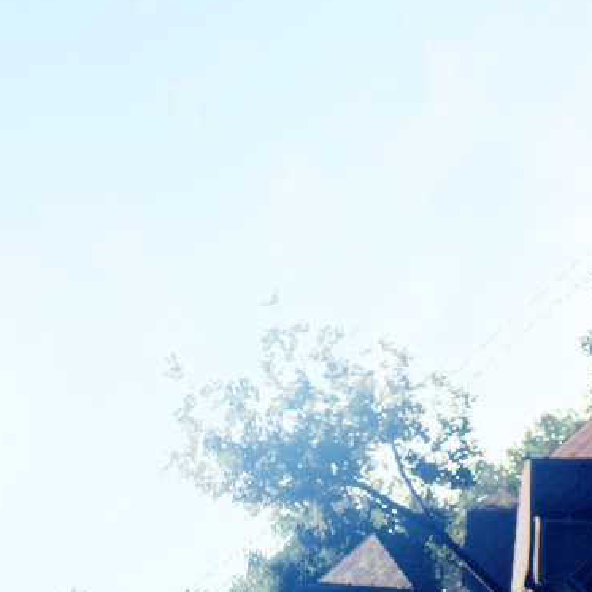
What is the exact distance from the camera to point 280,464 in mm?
26684

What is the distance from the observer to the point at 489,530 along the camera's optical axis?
58893 mm

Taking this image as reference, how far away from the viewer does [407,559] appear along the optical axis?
2547 inches

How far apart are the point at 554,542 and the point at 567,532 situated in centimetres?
88

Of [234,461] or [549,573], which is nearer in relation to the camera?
[234,461]

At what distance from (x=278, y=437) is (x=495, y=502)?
4762cm

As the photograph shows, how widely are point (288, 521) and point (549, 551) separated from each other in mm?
50519

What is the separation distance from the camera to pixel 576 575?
37.9 meters

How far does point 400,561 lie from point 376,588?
124ft

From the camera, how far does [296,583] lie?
32.1m

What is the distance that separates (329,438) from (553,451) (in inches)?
825

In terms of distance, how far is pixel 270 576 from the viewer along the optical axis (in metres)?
66.5

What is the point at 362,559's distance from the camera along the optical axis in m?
35.7

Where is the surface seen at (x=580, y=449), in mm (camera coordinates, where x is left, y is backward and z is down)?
(-18549, -36112, 10302)

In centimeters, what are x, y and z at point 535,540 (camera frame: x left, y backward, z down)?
(-1306, -2997, 1367)

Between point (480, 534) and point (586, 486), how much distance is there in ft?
103

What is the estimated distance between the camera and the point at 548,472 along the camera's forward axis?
1282 inches

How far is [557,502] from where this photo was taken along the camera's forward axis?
104 ft

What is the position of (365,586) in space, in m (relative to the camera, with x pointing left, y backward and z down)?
(-3.91, -31.07, 17.43)
